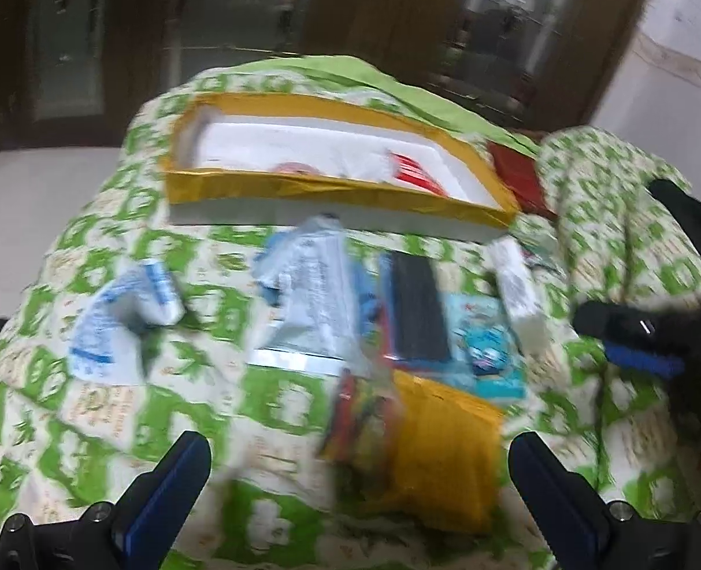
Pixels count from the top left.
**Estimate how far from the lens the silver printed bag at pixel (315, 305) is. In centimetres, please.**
Roughly 17.8 centimetres

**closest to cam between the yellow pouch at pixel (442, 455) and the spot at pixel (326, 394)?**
The yellow pouch at pixel (442, 455)

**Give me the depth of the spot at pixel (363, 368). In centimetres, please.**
Roughly 17.2 centimetres

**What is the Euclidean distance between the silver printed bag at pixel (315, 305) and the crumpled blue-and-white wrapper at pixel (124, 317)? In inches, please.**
Roughly 3.8 inches

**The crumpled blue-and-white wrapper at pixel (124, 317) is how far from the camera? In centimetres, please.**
Roughly 14.4 centimetres

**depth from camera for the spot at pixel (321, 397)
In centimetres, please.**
Roughly 17.6 centimetres

